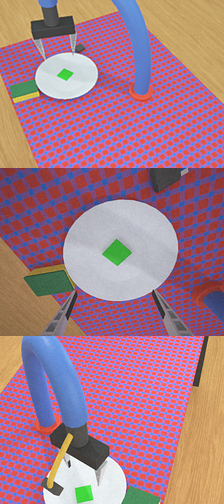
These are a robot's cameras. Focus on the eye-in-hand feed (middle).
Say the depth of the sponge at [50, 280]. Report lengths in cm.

20.6 cm

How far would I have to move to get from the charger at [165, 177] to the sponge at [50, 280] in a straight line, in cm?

29.0 cm

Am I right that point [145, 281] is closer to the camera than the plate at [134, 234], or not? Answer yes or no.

No

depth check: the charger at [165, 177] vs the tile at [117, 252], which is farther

The tile

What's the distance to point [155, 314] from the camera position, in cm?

32.3 cm

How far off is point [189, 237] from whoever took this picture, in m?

0.206 m

